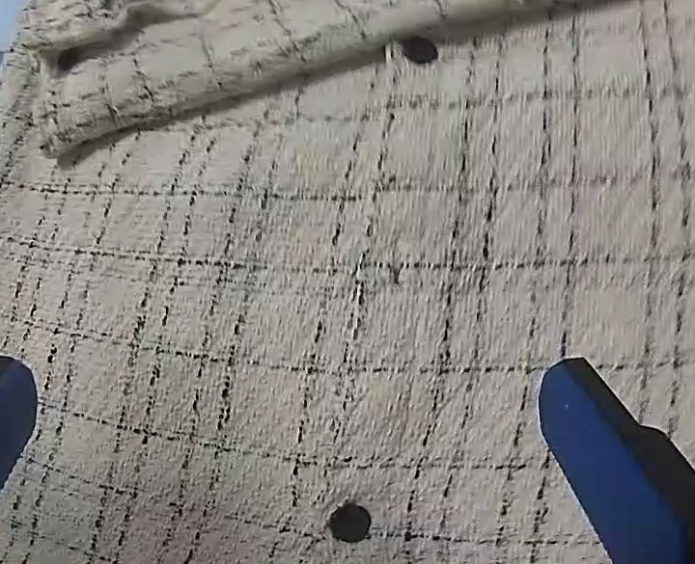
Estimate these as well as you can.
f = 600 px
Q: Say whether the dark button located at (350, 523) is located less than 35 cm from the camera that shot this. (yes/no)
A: yes
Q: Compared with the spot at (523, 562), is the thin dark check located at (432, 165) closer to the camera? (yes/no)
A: no
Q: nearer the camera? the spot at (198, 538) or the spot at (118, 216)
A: Pretty sure it's the spot at (198, 538).
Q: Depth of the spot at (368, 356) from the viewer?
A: I'd say 17.0 cm.
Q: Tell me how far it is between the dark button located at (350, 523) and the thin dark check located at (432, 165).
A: The distance is about 10.9 cm.
